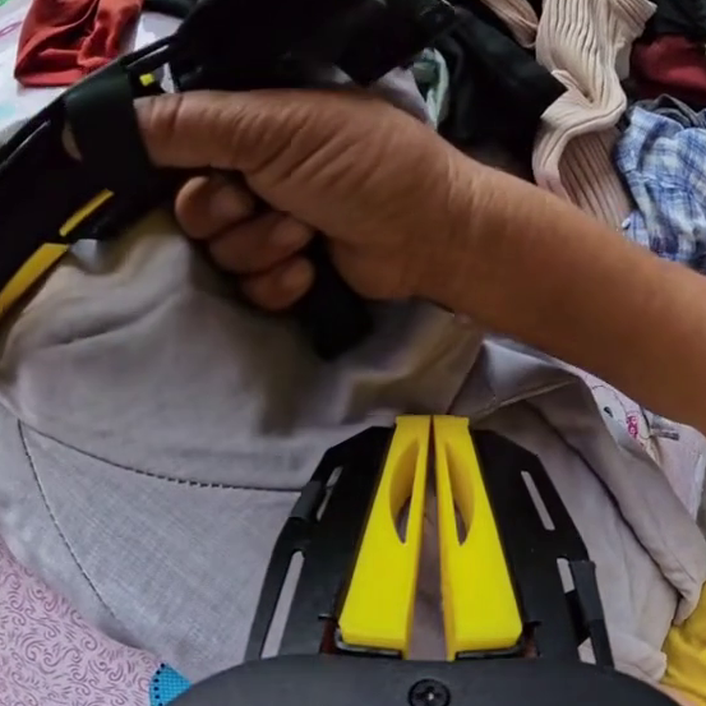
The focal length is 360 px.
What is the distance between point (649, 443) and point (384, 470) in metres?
0.316

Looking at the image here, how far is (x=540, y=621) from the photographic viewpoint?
0.160 ft

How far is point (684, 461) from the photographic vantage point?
0.282m

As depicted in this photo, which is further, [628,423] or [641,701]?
[628,423]

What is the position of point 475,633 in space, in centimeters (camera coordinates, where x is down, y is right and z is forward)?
(5.1, 2.1, 5.0)

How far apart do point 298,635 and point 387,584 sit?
0.021 m

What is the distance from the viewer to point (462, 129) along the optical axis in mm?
264

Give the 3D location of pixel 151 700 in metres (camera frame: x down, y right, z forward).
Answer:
(0.125, -0.088, 0.085)

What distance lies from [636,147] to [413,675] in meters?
0.451

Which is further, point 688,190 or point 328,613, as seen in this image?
point 688,190

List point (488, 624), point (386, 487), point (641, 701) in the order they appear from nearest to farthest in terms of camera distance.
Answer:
point (641, 701)
point (488, 624)
point (386, 487)

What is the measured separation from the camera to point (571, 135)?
0.252 m

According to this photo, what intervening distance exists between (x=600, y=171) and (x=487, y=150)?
12.4 centimetres

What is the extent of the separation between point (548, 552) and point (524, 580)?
0.010 meters

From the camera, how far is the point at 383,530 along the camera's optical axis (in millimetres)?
76

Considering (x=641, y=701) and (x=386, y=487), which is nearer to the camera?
(x=641, y=701)

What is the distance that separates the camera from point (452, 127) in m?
0.266

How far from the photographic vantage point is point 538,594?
0.054 m

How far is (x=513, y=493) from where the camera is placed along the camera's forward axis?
0.264 ft

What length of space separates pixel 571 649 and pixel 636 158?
0.426 meters

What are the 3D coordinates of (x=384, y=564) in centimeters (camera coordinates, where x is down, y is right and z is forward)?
(4.4, 0.6, 6.7)

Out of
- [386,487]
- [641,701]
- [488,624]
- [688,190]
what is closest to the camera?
[641,701]

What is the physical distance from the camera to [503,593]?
0.185 ft
